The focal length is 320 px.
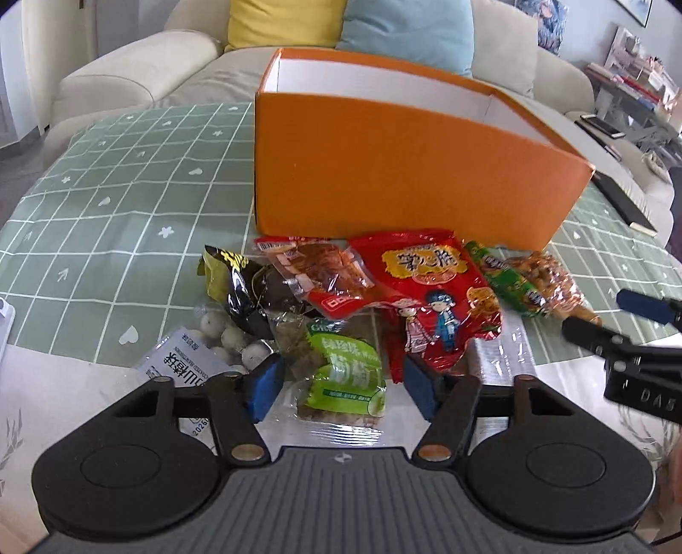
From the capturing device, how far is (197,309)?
19.4cm

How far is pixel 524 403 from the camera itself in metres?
0.074

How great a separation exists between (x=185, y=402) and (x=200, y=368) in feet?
0.239

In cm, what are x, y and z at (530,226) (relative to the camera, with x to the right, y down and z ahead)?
(17.6, -5.5, 25.8)

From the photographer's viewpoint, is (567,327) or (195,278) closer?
(567,327)

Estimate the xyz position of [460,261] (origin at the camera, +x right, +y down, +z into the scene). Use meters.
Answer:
(0.085, -0.017, 0.220)

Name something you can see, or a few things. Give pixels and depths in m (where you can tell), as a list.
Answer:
- light green pack (348, 375): 0.129 m
- dark yellow-black pack (239, 285): 0.157 m
- clear meat pack (323, 272)
- green checked tablecloth (127, 204): 0.247 m
- red cartoon bag (439, 293): 0.197 m
- open orange box (405, 170): 0.205 m

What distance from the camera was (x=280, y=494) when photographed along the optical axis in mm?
48

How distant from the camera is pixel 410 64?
0.311 m

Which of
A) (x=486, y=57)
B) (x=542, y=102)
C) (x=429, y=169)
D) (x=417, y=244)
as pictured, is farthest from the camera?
(x=542, y=102)

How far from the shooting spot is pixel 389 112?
17.0cm

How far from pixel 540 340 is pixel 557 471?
209mm

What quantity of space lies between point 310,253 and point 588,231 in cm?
40.5

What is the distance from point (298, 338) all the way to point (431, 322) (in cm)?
8.5

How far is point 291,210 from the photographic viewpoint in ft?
0.735

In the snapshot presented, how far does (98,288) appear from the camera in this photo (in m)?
0.188

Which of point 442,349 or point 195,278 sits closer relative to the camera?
point 442,349

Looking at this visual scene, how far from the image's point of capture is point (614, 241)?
0.359 metres
